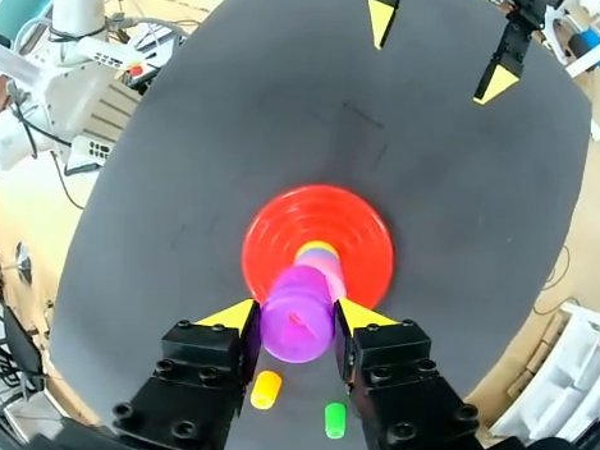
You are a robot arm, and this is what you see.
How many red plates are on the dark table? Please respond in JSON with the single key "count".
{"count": 1}

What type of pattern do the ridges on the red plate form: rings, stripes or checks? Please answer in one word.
Rings

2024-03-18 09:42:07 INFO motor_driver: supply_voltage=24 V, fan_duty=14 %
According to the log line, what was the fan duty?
The fan duty was 14 %.

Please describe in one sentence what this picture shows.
A black gripper with yellow tips holds a purple object above a red plate on a dark table, with small yellow-orange and green objects lying nearby and a second pair of yellow-tipped fingers at the top.

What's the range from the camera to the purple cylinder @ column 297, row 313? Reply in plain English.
0.109 m.

